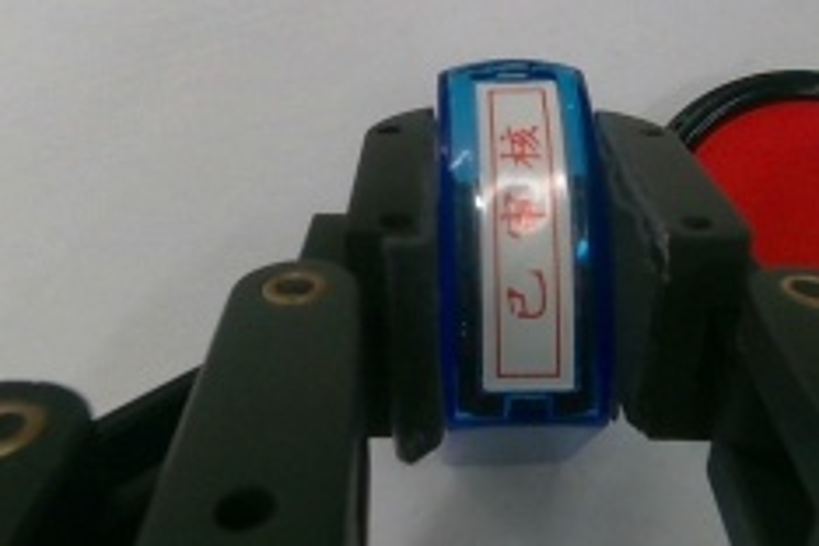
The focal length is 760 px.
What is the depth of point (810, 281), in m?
0.081
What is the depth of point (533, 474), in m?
0.133
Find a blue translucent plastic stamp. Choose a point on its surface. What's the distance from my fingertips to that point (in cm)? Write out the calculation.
Where the fingertips would meet: at (495, 215), depth ≈ 10.8 cm
Blue translucent plastic stamp: at (526, 274), depth ≈ 10.0 cm
Forward = object depth - fingertip depth = 10.0 - 10.8 = -0.8 cm
Right of the fingertips ≈ 0.4 cm
Down from the fingertips ≈ 0.8 cm
Straight-line distance = sqrt(forward^2 + right^2 + down^2) = sqrt((-0.8)^2 + 0.4^2 + 0.8^2) = 1.2 cm
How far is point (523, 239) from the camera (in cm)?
10.0
